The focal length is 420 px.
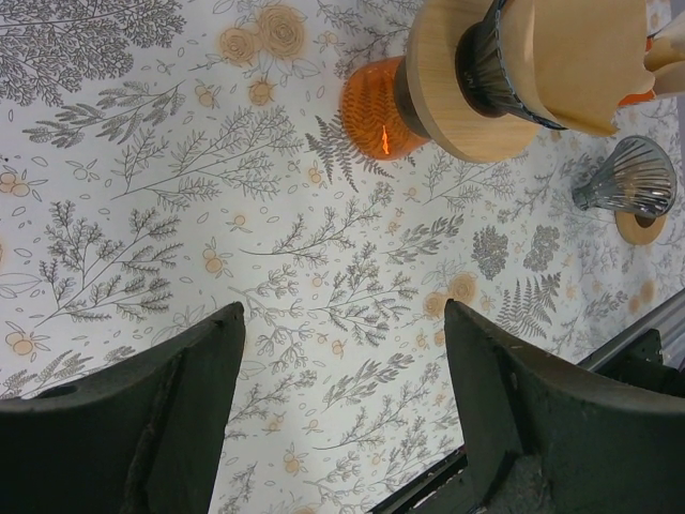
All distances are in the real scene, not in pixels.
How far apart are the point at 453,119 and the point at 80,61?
0.846 feet

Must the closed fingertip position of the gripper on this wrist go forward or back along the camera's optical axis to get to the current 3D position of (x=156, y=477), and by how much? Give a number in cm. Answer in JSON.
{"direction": "back", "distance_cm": 6.8}

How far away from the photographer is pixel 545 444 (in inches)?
2.92

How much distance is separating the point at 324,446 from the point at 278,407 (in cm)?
6.6

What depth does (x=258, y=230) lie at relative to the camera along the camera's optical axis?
35.7 centimetres

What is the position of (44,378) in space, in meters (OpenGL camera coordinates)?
(-0.215, -0.085, -0.293)

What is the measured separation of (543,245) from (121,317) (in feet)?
1.553

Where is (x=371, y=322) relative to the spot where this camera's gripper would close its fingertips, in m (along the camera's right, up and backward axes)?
(0.025, -0.045, -0.269)

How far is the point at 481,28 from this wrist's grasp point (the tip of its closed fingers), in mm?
195

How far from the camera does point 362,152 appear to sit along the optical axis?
0.397 meters

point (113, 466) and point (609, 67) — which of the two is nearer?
point (113, 466)

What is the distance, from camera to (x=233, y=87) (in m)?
0.337

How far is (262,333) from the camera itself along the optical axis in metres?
0.366

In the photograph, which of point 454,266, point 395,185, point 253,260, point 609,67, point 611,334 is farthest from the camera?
point 611,334

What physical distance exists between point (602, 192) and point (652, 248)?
0.223 metres

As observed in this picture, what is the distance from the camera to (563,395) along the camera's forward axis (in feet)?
0.226

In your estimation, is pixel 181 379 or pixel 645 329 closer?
pixel 181 379

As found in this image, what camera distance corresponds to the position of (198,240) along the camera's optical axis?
1.098 ft

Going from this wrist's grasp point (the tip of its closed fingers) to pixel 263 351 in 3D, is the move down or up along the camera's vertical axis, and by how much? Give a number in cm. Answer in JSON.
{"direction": "down", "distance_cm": 6.2}

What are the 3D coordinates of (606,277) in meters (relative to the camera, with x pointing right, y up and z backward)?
(0.370, -0.028, -0.599)

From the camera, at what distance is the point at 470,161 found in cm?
28.5

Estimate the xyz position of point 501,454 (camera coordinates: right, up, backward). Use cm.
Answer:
(3.5, -4.5, -9.5)

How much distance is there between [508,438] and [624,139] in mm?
579

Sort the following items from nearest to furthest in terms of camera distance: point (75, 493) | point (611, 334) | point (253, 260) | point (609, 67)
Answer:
point (75, 493) < point (609, 67) < point (253, 260) < point (611, 334)

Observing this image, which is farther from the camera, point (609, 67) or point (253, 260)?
point (253, 260)

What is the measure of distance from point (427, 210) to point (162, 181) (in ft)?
0.836

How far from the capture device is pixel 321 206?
382 mm
